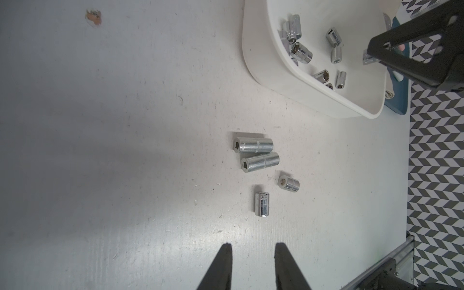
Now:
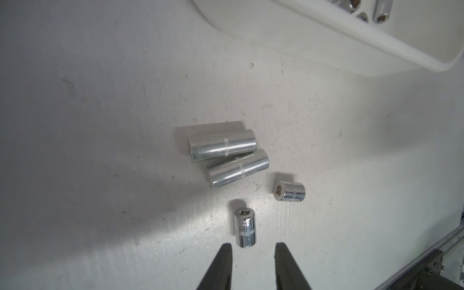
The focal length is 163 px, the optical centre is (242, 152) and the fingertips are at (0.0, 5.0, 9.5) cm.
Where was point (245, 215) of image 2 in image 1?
[263, 193]
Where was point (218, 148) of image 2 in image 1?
[253, 146]
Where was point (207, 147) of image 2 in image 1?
[248, 144]
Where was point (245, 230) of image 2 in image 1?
[263, 203]
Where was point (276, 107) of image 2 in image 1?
[282, 128]
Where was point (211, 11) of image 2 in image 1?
[253, 69]
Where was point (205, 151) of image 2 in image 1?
[246, 146]
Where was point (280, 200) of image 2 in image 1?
[283, 188]
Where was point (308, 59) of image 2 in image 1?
[300, 103]
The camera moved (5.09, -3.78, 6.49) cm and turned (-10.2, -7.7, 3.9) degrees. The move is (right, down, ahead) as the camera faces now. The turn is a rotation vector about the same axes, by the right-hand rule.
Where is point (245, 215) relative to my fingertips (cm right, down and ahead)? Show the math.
Same point in image 1: (263, 193)
Lens distortion: small
Without the rotation = (263, 193) rotated by (10.2, 7.7, -3.9) degrees = (287, 162)
Shift in y = 162 - 215 = -53 px
Pixels from centre = 162 - 152 = 10 px
Depth = (focal length · move down - pixels from centre · move ahead) / shift = (163 · (-3.78) - 10 · 6.49) / (-53) = (-616.14 - 64.9) / (-53) = -681.04 / (-53) = 12.8 cm
Right of the camera ≈ 0.2 cm
Down from the camera ≈ 4.7 cm
Offset = (right, down, depth) - fingertips = (0.2, 4.7, 12.8) - (0.0, 5.0, 9.5) = (0.2, -0.3, 3.3) cm
Is that point where the fingertips would close? no
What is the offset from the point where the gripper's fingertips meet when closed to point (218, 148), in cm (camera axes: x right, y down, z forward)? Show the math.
Same point in image 1: (253, 146)
Lens distortion: small
Without the rotation = (253, 146) rotated by (10.2, 7.7, -3.9) degrees = (274, 114)
Shift in x = 274 - 218 = 56 px
Pixels from centre = 274 - 242 = 32 px
Depth = (focal length · move right - pixels from centre · move ahead) / shift = (163 · 5.09 - 32 · 6.49) / 56 = (829.67 - 207.68) / 56 = 621.99 / 56 = 11.1 cm
Right of the camera = (x - centre x) · depth / focal length = (218 - 242) · 11.1 / 163 = -1.6 cm
Down from the camera = (y - centre y) · depth / focal length = (148 - 152) · 11.1 / 163 = -0.3 cm
Offset = (right, down, depth) - fingertips = (-1.6, -0.3, 11.1) - (0.0, 5.0, 9.5) = (-1.6, -5.3, 1.6) cm
Is that point where the fingertips would close? no
